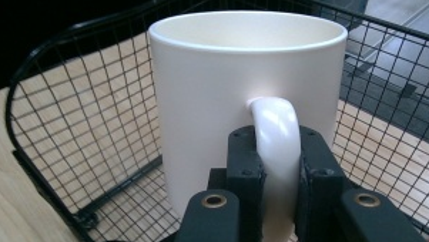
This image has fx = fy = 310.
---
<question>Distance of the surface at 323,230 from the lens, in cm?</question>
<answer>about 7.2cm</answer>
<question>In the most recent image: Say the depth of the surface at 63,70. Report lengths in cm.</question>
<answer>about 47.8cm</answer>
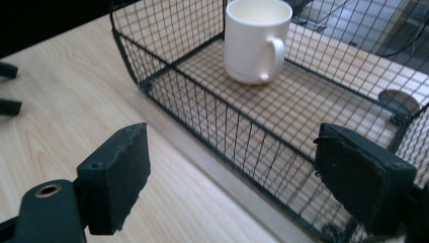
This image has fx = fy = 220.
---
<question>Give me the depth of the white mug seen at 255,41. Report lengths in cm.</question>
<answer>about 25.8cm</answer>
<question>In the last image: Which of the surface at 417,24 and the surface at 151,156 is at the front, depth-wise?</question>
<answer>the surface at 151,156</answer>
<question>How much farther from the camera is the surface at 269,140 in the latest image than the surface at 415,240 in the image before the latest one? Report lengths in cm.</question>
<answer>21.9cm</answer>
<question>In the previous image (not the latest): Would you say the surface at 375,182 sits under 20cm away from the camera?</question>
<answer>nope</answer>
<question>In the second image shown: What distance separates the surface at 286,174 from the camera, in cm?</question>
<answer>about 24.2cm</answer>
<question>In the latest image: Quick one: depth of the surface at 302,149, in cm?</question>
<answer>about 26.1cm</answer>
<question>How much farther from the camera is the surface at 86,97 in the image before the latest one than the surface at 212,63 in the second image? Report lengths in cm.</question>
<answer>5.9cm</answer>
